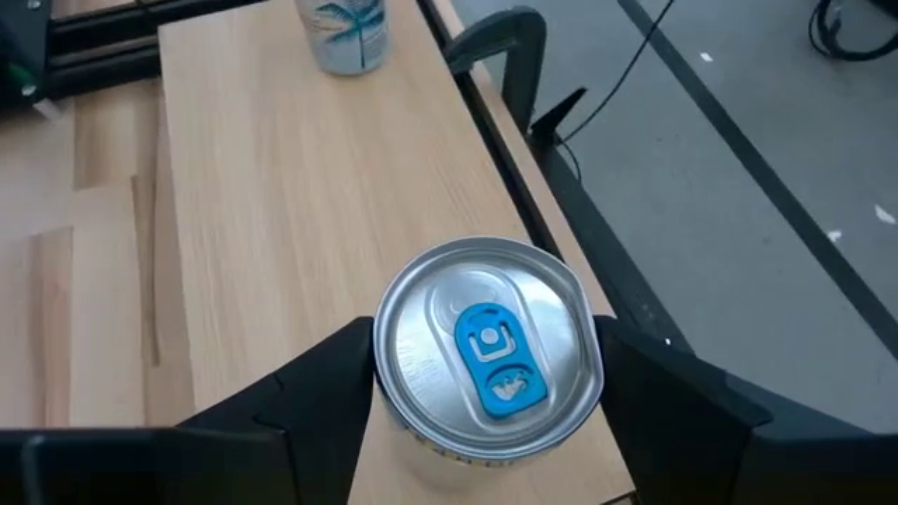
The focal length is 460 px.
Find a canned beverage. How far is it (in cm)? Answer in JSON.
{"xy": [487, 357], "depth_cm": 9.6}
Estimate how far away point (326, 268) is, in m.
0.259
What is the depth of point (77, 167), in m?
0.348
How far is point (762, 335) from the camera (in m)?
1.129
